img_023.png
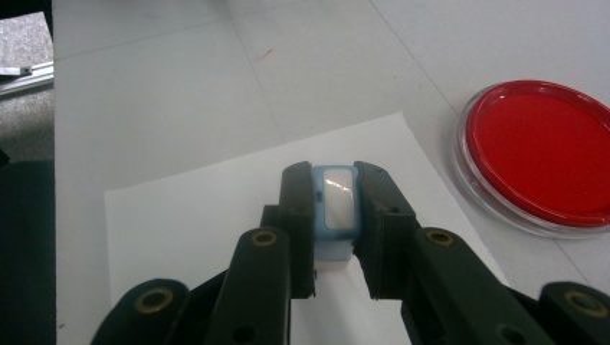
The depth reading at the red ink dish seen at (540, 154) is 14 cm.
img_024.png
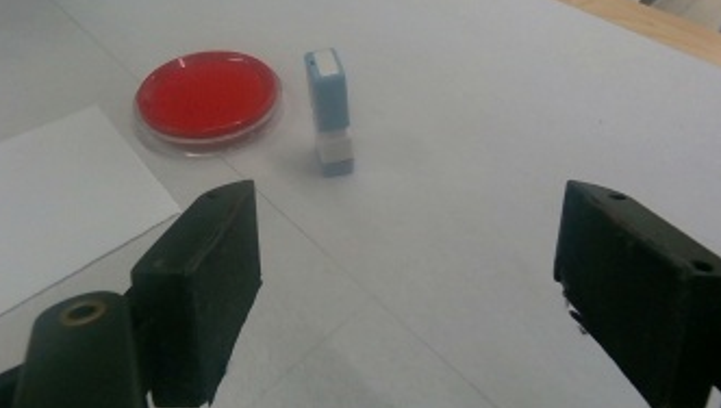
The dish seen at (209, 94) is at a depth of 26 cm.
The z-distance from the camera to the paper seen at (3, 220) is 22 cm.
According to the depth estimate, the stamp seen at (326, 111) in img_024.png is 21 cm from the camera.
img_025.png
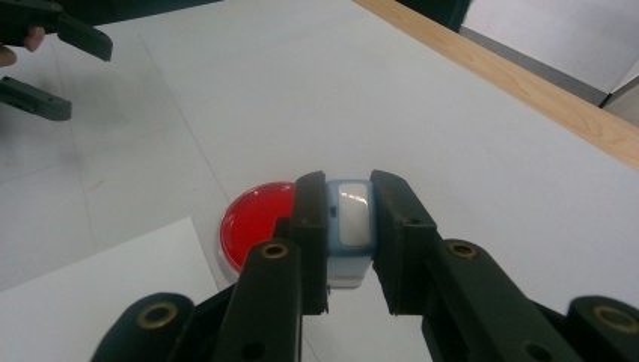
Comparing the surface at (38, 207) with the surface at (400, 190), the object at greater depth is the surface at (38, 207).
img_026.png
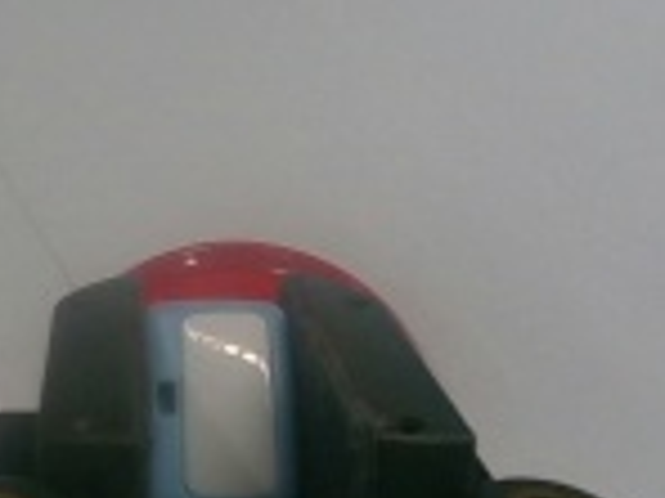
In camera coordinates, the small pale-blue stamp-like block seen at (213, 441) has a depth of 9 cm.
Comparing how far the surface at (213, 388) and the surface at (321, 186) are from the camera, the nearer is the surface at (213, 388).
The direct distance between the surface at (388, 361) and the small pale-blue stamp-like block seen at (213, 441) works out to 2 cm.
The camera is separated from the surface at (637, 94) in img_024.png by 29 cm.
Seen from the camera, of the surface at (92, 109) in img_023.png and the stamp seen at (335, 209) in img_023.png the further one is the surface at (92, 109) in img_023.png.
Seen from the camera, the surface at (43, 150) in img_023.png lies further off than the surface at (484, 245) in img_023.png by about 88 cm.
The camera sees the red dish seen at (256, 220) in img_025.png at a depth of 22 cm.
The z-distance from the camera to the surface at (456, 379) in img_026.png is 24 cm.
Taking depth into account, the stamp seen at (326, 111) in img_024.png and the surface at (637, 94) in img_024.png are 21 cm apart.
